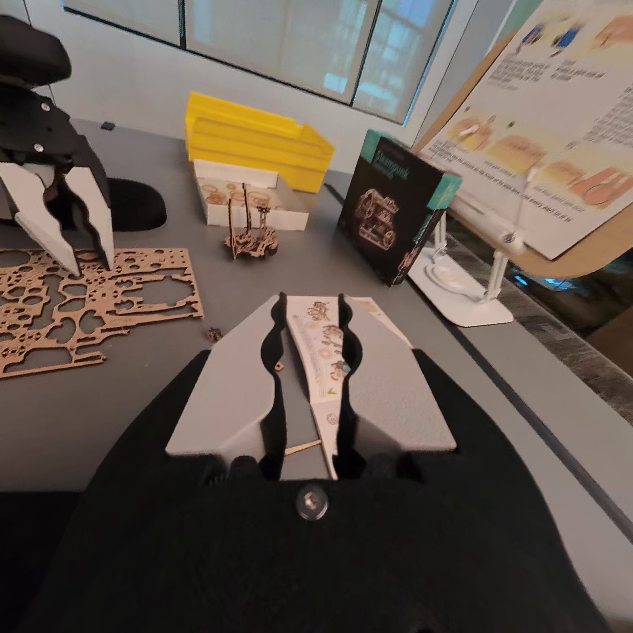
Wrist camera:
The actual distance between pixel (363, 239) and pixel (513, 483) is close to 45 centimeters.
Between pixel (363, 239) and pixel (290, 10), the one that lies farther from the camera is pixel (290, 10).
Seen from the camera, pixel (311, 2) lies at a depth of 213 centimeters.
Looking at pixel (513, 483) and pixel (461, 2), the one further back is pixel (461, 2).
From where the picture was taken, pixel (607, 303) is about 231 centimeters away.
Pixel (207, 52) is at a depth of 212 centimeters.
